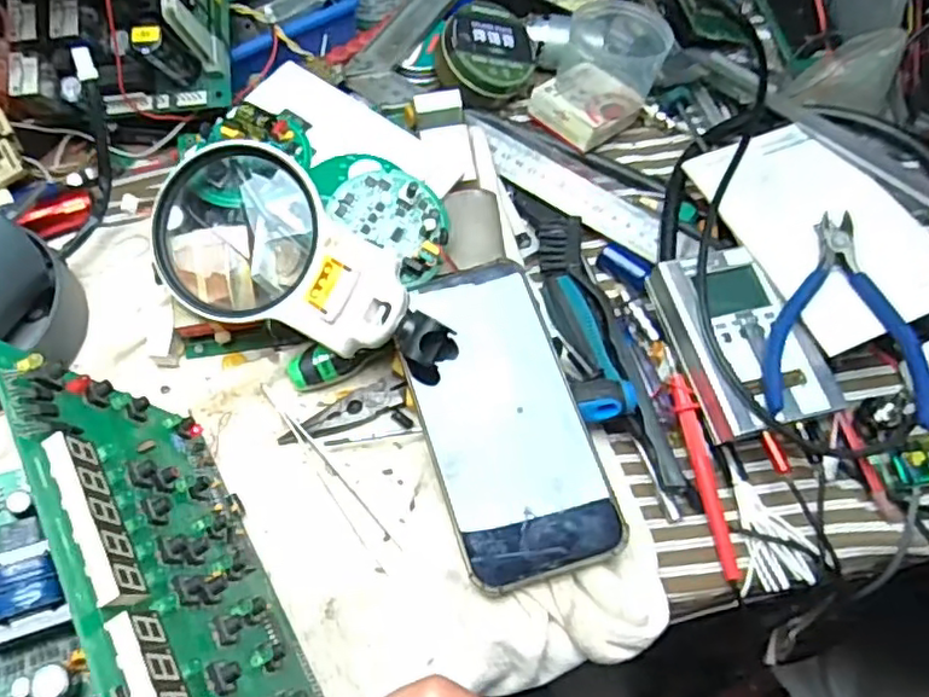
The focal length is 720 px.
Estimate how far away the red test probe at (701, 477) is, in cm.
38.5
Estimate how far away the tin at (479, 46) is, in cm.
50.4
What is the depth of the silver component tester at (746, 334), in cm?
40.3
